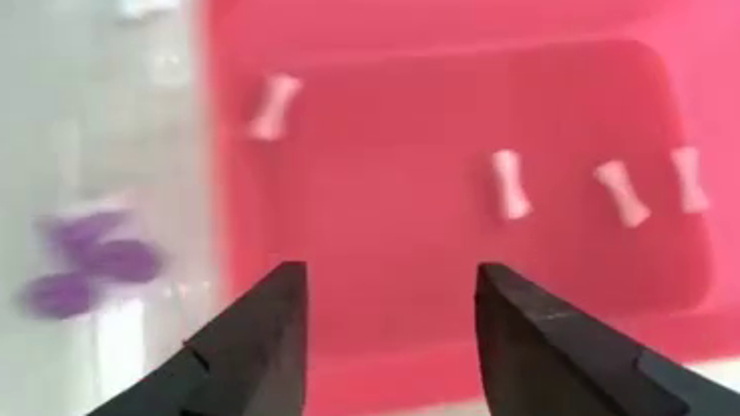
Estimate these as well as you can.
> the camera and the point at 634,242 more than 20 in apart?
nope
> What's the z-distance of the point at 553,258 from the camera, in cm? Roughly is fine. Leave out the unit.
24
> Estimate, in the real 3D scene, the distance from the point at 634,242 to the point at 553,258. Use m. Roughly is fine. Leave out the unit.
0.03
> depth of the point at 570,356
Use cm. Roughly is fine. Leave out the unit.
8
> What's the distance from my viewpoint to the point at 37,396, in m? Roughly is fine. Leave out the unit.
0.21
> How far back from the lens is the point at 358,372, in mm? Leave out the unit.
219
